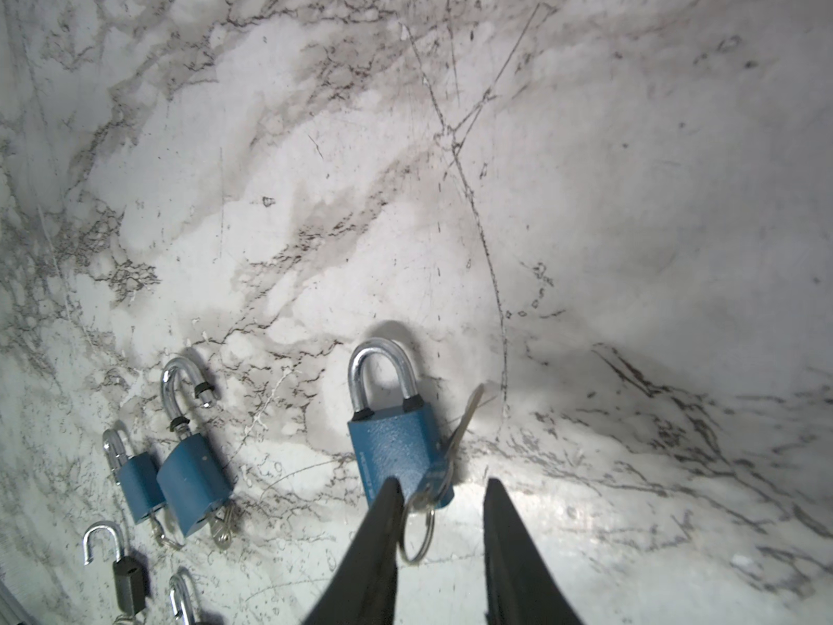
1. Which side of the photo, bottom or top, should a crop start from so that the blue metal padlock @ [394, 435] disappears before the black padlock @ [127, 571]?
top
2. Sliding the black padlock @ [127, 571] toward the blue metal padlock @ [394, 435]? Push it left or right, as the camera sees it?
right
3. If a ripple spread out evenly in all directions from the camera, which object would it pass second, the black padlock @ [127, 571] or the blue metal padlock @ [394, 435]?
the black padlock
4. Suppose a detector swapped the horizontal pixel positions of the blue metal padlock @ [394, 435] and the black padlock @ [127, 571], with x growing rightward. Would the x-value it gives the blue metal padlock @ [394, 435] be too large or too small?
too small
